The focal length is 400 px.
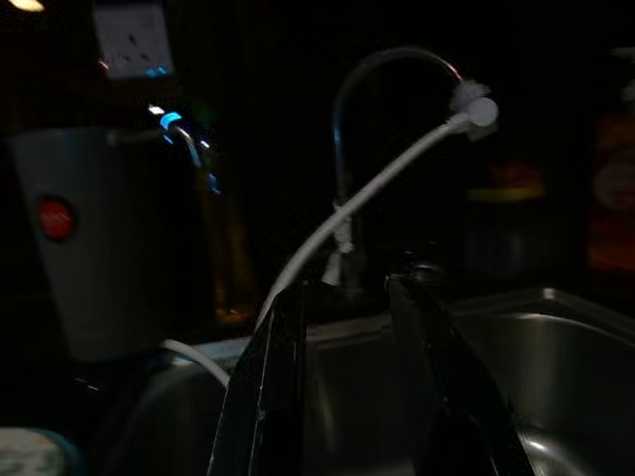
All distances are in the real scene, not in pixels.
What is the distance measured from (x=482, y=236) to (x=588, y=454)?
274 millimetres

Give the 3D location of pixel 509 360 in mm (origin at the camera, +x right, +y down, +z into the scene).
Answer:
(229, 158, 477)

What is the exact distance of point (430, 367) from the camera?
71mm

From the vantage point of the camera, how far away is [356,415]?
0.460 meters

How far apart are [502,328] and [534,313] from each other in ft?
0.140

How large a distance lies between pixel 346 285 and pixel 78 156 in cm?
33.7

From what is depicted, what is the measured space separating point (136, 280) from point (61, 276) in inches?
2.83

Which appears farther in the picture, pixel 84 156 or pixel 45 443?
pixel 84 156

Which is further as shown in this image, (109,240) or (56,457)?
(109,240)

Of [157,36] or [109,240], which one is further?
[157,36]

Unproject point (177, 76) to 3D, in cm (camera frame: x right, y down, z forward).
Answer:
(-18.2, -19.7, 52.0)

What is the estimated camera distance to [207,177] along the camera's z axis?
463 millimetres

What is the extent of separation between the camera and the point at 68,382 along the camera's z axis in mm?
397

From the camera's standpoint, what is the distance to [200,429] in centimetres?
41.2

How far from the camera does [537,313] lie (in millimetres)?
478

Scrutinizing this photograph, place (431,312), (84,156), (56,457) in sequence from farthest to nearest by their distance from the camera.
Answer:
(84,156) → (56,457) → (431,312)

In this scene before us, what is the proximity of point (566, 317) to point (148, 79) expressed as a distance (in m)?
0.588

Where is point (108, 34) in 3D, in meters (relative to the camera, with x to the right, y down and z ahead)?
(-0.260, -0.242, 0.499)

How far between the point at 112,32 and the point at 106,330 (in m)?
0.362

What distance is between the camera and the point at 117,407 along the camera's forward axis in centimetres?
36.1

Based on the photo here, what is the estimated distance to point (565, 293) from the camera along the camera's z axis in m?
0.498

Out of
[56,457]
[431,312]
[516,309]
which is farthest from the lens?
[516,309]

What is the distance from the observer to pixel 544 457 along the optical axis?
0.466m
